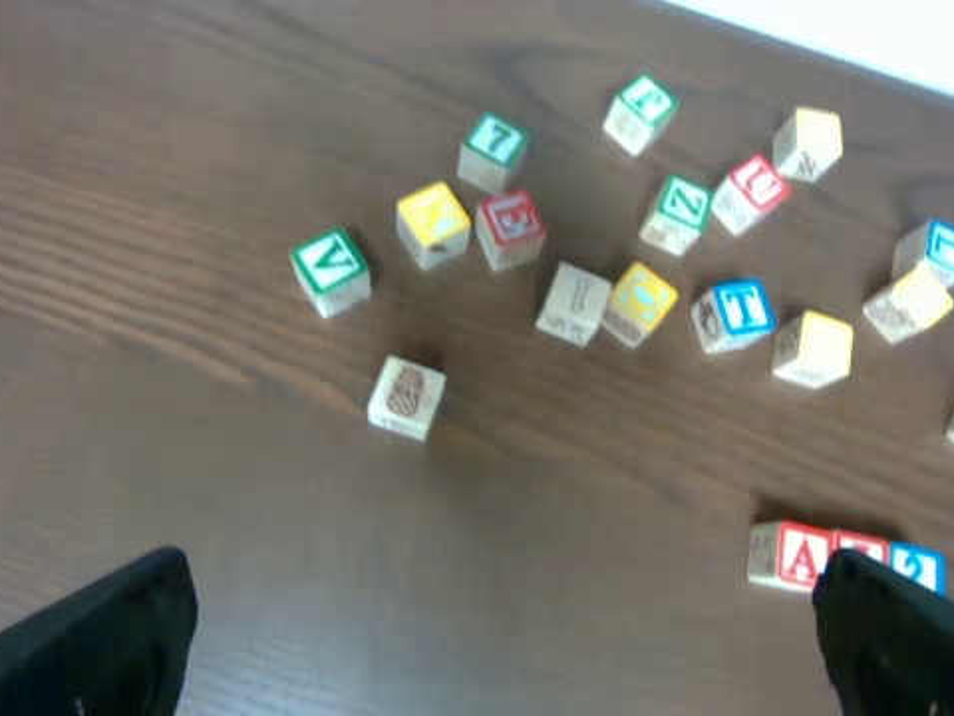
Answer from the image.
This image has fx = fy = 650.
Input: More than 5cm wide: is that true of the block at column 577, row 299?
Output: no
Input: distance camera the block at column 577, row 299
Measure in centimeters.
Output: roughly 34.1cm
Input: Any idea how wide the yellow cube at column 642, row 297 is (centimeters)?
Output: roughly 3.1cm
Input: The yellow cube at column 642, row 297 — depth (centimeters)?
Output: roughly 34.8cm
Input: Distance, the block at column 577, row 299 to the yellow cube at column 642, row 297 (centimeters)?
Output: roughly 3.7cm
